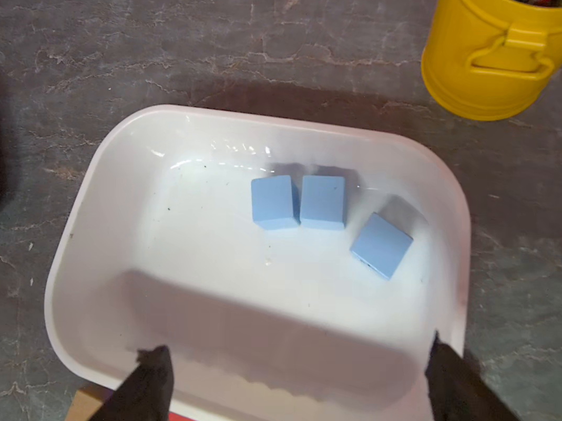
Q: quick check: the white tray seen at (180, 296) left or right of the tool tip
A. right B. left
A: B. left
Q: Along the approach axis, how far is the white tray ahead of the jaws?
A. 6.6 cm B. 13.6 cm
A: B. 13.6 cm
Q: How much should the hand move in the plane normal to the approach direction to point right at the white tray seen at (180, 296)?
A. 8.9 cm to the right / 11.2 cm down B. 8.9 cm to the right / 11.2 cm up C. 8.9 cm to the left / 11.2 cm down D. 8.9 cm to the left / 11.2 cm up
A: C. 8.9 cm to the left / 11.2 cm down
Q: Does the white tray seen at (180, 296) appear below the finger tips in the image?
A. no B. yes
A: A. no
